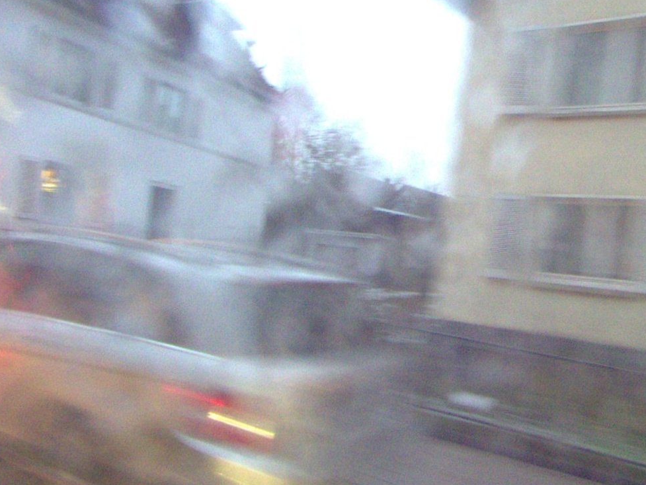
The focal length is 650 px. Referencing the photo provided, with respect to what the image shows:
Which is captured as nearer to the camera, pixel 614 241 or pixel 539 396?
pixel 539 396

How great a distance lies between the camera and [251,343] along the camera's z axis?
9.75ft

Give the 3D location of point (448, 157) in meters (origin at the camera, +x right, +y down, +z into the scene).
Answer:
(2.03, -1.31, 10.42)

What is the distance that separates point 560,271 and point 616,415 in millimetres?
3551

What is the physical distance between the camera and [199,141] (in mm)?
25211

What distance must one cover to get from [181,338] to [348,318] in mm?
1049

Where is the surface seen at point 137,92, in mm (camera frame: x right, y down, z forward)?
(-5804, -4609, 22850)

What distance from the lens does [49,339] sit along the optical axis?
11.8 ft

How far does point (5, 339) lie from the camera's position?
3728 mm

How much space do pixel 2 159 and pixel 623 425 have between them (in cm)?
1806

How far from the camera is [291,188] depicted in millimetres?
6811

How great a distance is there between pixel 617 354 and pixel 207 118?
20.0 meters

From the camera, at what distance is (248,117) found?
90.2 feet

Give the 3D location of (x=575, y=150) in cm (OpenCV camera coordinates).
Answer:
(364, -130, 904)

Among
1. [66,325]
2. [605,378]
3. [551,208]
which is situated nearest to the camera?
[66,325]

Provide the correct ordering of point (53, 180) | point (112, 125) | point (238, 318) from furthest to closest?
point (53, 180) > point (112, 125) > point (238, 318)

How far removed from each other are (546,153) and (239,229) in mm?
19294

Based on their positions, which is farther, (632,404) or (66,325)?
(632,404)

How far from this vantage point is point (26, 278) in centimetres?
404

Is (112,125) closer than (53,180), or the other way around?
(112,125)

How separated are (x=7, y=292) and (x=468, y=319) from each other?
7247 mm

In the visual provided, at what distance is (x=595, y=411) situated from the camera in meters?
6.27

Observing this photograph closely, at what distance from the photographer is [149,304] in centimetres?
335
